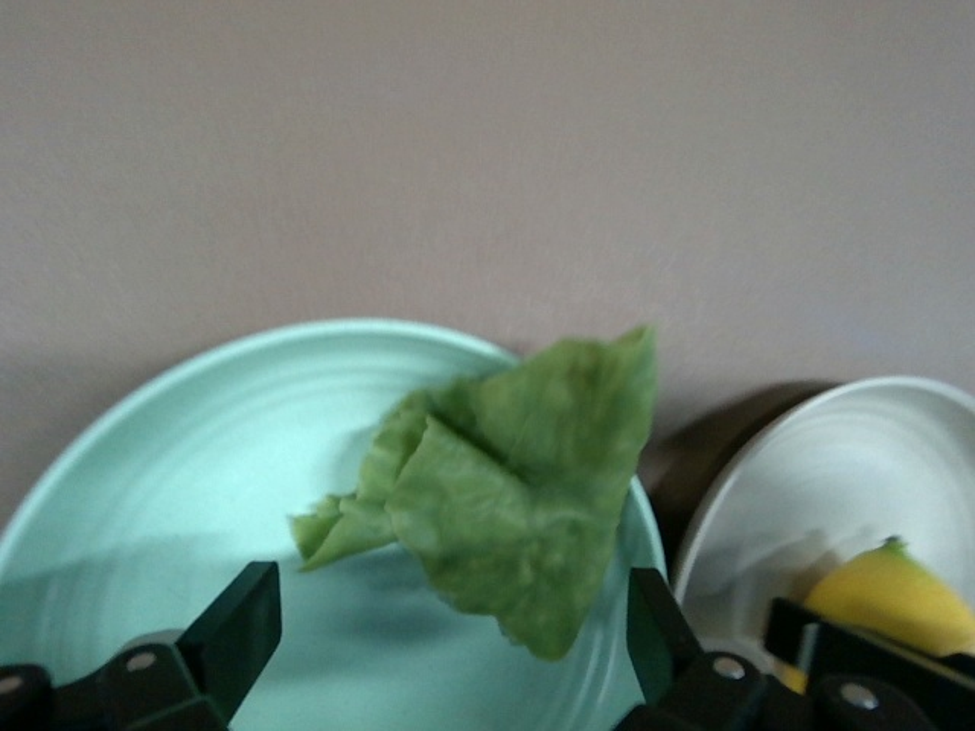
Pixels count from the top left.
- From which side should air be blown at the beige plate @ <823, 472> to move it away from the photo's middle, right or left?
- Left.
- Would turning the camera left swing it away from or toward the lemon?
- Away from.
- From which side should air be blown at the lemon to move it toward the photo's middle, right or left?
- Right.
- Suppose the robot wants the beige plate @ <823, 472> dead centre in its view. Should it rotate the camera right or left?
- Right.
